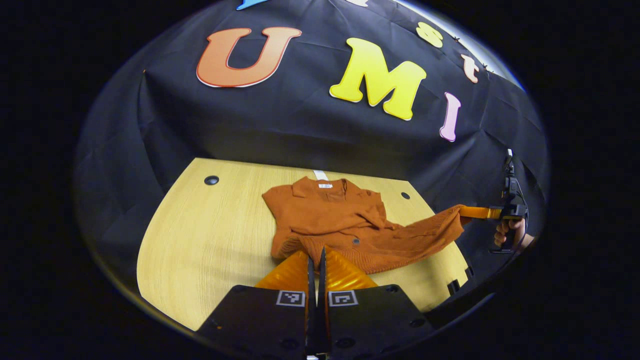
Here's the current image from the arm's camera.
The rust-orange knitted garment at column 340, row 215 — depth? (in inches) 17.5 inches.
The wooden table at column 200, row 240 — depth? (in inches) 10.7 inches.
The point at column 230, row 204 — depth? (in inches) 15.5 inches.
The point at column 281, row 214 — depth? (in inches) 16.0 inches.
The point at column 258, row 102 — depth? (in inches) 15.6 inches.
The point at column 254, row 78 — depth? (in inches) 13.3 inches.
